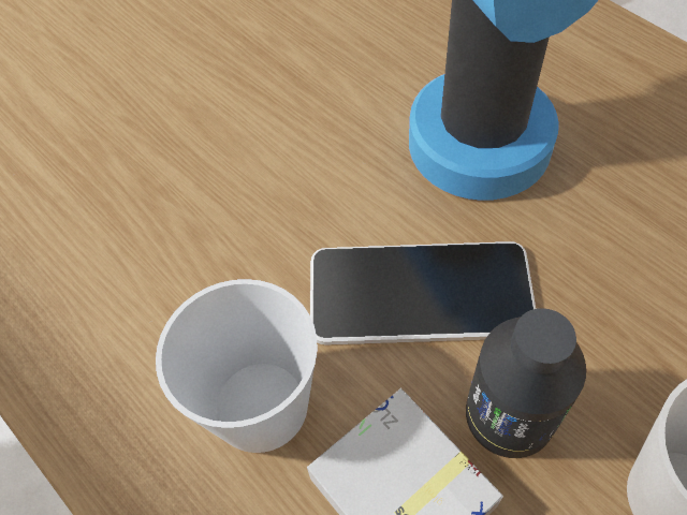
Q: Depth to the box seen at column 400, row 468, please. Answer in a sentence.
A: That's 40.1cm.
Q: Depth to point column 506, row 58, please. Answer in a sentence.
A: That's 44.0cm.
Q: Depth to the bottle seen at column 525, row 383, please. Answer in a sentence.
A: That's 35.6cm.
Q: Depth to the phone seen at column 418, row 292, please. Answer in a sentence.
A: That's 48.3cm.
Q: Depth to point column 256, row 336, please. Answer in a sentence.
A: That's 44.1cm.
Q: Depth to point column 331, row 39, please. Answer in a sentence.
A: That's 63.2cm.
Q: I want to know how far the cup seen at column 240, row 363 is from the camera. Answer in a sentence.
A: I'd say 45.9cm.
